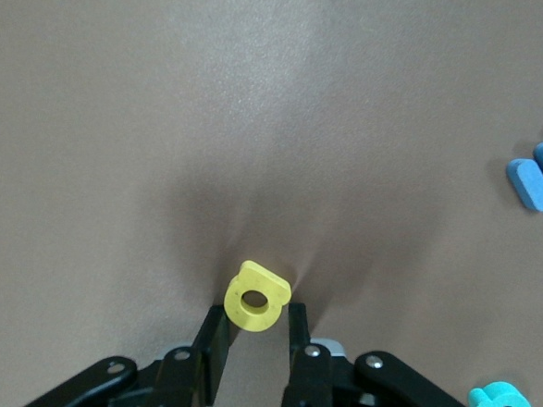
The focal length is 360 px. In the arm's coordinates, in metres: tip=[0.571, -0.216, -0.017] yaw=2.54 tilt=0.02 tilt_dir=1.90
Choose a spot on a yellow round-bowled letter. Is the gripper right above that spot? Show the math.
Yellow round-bowled letter: at (256, 298)
Spot straight below the gripper: (258, 324)
Gap right in the picture ≈ 0.000 m
Gap up in the picture ≈ 0.016 m
Picture right, in the arm's axes = (cos(yaw), sin(yaw)) = (cos(2.54), sin(2.54)) = (-0.824, 0.566)
Picture up, in the arm's axes = (-sin(yaw), cos(yaw)) = (-0.566, -0.824)
Move = gap right * picture right + gap up * picture up = 0.000 * (-0.824, 0.566) + 0.016 * (-0.566, -0.824) = (-0.009, -0.013) m
New position = tip + move = (0.571, -0.216) + (-0.009, -0.013) = (0.562, -0.229) m
Distance to move = sqrt((-0.009)^2 + (-0.013)^2) = 0.016 m
Lined up (within 0.02 m)? 0.016 < 0.02, so yes
